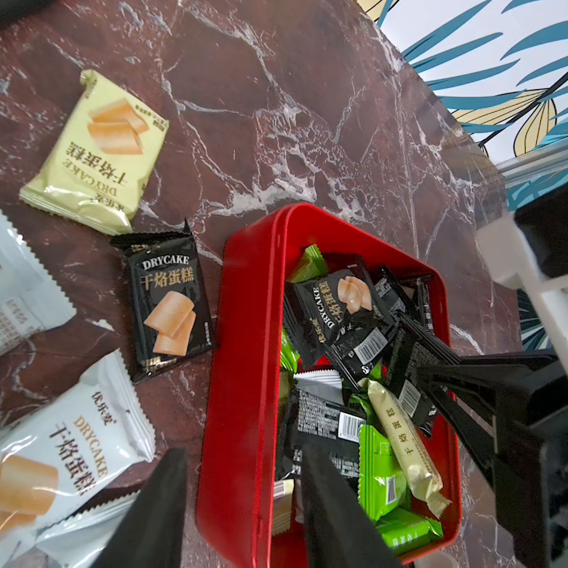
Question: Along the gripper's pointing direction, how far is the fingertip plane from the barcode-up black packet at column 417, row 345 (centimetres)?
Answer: 12.9 centimetres from the fingertips.

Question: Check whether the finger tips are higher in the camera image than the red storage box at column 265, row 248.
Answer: No.

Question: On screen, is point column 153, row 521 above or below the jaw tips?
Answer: In the photo, point column 153, row 521 is below the jaw tips.

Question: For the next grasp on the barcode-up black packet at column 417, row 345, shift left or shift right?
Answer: Right, I think.

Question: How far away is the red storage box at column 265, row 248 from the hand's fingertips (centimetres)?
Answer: The gap is 10.7 centimetres.

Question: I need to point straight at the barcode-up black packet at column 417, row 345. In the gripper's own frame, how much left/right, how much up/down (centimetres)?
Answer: The gripper should go 12.8 centimetres right and 6.4 centimetres down.

